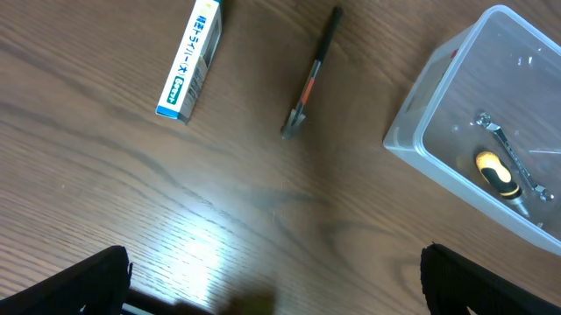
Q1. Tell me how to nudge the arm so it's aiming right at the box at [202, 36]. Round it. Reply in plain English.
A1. 0.08 m to the left and 0.06 m up, roughly.

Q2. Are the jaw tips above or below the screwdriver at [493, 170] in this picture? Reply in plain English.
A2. In the picture, the jaw tips are below the screwdriver at [493, 170].

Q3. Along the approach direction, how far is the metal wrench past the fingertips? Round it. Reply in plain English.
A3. 0.32 m.

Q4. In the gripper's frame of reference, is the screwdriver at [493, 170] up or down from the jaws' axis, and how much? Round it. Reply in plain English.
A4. The gripper's vertical error to the screwdriver at [493, 170], expressed in its own frame, is 0.11 m down.

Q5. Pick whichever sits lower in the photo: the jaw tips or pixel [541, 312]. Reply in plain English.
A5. Pixel [541, 312] is lower in the photo.

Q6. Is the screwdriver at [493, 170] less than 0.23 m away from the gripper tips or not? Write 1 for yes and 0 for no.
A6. 0

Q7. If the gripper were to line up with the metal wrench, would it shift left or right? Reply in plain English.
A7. Right, no doubt.

